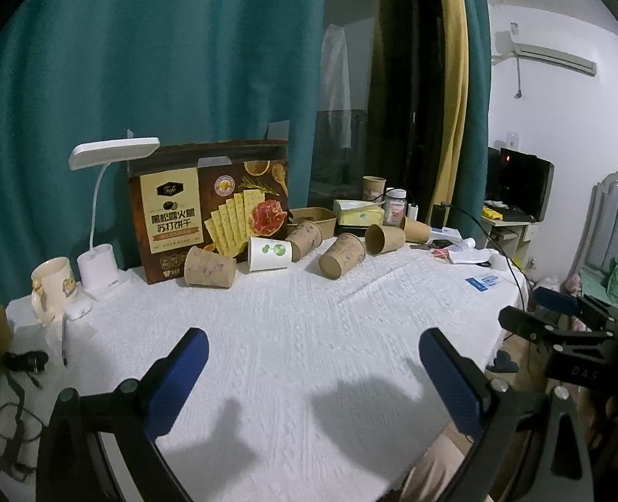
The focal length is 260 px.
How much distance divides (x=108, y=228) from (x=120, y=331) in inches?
10.96

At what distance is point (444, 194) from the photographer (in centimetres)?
108.3

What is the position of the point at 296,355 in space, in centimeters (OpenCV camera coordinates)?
(-1.7, 14.0, 32.6)

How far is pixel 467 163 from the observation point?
3.335 feet

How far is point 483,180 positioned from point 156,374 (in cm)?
134.4

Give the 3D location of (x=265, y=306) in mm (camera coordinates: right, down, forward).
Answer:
(-72, 93, 421)

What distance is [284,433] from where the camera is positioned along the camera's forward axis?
21.8 cm

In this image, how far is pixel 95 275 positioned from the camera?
14.99 inches

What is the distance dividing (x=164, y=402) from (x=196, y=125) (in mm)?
580

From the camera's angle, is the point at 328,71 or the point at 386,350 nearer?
the point at 386,350

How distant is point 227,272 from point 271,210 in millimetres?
184

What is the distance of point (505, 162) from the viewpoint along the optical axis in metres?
1.457

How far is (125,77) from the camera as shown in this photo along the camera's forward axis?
33.4cm

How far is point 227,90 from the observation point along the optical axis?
514 mm

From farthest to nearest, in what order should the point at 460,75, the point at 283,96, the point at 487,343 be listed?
the point at 460,75, the point at 283,96, the point at 487,343

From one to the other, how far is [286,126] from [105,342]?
0.545 m

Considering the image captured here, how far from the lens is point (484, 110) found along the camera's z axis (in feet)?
2.889

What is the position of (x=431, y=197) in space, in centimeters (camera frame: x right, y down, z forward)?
(59.3, -26.1, 113.2)

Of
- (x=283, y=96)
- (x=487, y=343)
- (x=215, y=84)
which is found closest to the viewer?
(x=487, y=343)

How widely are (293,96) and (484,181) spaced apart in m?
0.991

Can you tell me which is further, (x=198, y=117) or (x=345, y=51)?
(x=345, y=51)

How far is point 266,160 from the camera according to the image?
0.509 m

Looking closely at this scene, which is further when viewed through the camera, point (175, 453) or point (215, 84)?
point (215, 84)
